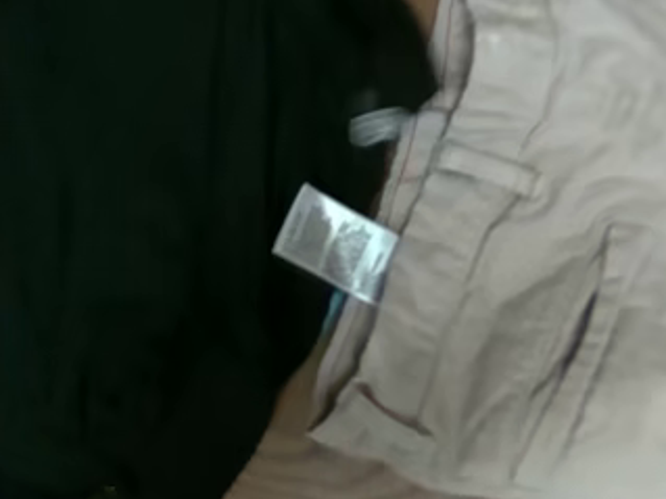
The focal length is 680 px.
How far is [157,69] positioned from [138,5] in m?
0.031

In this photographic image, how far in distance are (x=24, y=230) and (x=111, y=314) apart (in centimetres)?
5.8

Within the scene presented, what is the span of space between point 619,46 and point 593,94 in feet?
0.087

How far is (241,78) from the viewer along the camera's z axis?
0.340 m

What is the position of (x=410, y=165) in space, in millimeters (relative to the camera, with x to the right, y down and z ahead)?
(40, -43, 348)

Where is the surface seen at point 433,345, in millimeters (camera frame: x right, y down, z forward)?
(53, 51, 353)

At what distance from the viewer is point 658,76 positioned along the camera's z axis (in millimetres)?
321

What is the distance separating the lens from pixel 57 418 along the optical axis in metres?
0.363

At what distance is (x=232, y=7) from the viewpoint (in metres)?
0.338

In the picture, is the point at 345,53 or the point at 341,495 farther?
the point at 341,495

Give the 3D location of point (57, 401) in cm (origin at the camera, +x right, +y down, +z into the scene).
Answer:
(-13.5, 7.7, 36.2)

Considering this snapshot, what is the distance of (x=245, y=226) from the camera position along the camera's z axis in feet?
1.130

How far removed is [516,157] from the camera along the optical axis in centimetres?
33.9

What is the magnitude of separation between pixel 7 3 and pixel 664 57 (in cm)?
31.9

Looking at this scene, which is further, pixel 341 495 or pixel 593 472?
pixel 341 495

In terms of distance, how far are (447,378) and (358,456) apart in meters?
0.065

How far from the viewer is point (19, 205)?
14.23 inches

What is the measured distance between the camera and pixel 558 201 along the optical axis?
33.5cm

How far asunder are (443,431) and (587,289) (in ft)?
0.352

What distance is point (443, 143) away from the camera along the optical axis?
0.347 meters
